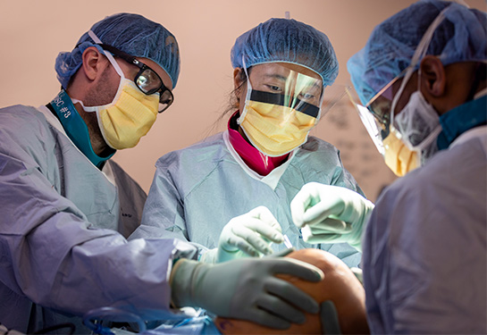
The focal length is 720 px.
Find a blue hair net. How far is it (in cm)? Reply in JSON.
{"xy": [127, 42], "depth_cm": 140.8}
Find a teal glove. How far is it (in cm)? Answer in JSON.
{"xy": [247, 289], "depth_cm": 99.1}
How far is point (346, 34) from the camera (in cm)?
160.5
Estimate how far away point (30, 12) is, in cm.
164.7
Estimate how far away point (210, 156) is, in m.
1.401
